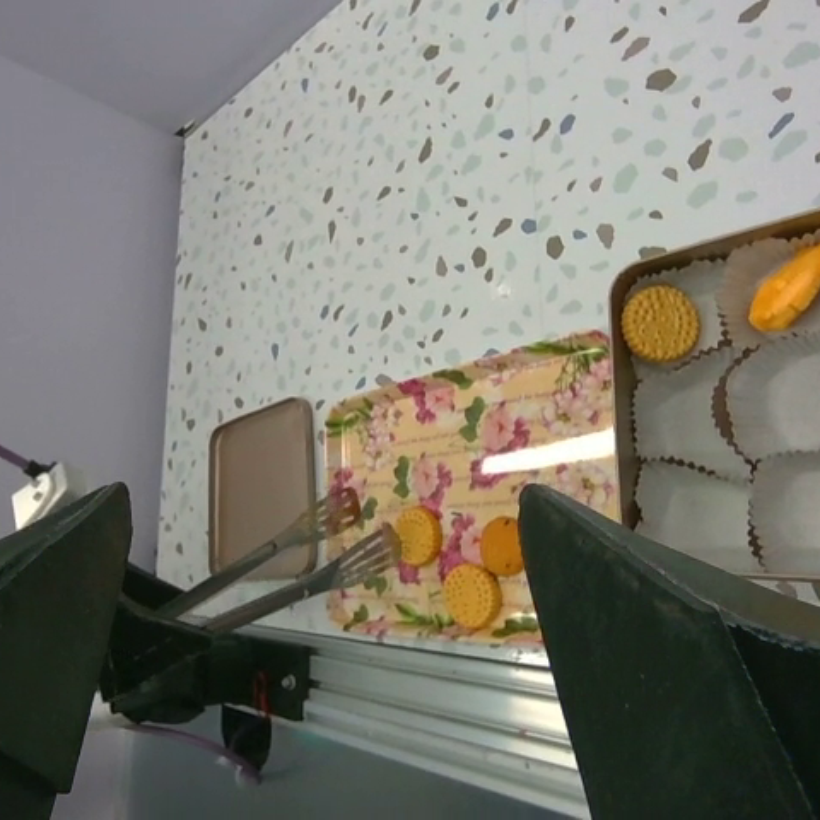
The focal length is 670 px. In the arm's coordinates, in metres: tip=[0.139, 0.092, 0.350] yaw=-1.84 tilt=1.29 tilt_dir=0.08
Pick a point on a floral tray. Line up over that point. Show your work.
Floral tray: pixel (431, 443)
Spot straight below the gripper: (797, 554)
Offset right in the image ≈ -0.254 m
Offset up in the image ≈ 0.104 m
Image right, in the arm's axes = (cos(yaw), sin(yaw)) = (cos(-1.84), sin(-1.84)) = (-0.266, -0.964)
Image up, in the arm's axes = (-sin(yaw), cos(yaw)) = (0.964, -0.266)
Move = offset right × image right + offset up × image up = -0.254 × (-0.266, -0.964) + 0.104 × (0.964, -0.266) = (0.168, 0.217) m
New position = tip + move = (0.139, 0.092) + (0.168, 0.217) = (0.307, 0.309) m
Distance to move = √(0.168² + 0.217²) = 0.274 m
Lined up before the move (within 0.02 m)? 0.274 ≥ 0.02, so no
